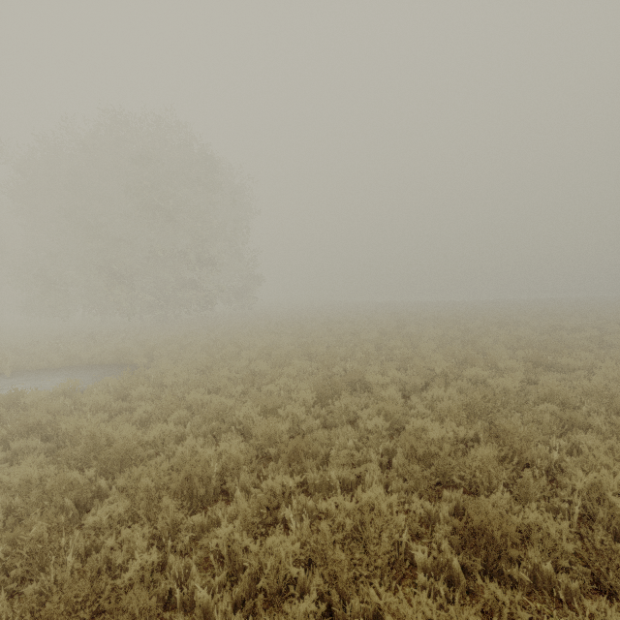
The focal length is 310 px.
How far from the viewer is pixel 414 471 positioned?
15.0ft

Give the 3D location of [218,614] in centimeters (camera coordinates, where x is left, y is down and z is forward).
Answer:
(82, 274, 279)

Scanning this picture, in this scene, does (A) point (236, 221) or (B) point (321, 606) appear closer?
(B) point (321, 606)

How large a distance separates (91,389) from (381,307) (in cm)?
3161

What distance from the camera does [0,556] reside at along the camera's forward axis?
3.19 meters

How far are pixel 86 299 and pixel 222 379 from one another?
24664 mm

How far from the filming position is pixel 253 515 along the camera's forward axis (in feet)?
12.7

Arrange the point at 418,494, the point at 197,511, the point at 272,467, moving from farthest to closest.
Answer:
the point at 272,467, the point at 418,494, the point at 197,511

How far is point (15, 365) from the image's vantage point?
13.6 m

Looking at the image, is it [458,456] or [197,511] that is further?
[458,456]

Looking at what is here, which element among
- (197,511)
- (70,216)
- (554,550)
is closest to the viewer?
(554,550)

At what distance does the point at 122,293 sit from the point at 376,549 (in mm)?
23517

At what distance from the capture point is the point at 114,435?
223 inches

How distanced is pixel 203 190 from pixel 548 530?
25984 mm

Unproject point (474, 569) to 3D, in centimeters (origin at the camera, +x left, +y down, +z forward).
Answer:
(-166, 261, 312)

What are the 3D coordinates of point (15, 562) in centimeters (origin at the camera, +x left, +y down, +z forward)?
(305, 262, 322)

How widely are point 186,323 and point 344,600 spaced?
25.8 meters

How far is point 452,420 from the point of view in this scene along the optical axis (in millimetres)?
5910

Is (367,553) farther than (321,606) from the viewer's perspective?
Yes

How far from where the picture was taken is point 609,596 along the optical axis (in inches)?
119

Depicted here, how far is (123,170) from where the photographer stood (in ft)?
83.1

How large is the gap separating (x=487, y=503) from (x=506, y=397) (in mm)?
4303

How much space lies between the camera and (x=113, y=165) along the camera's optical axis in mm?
23750
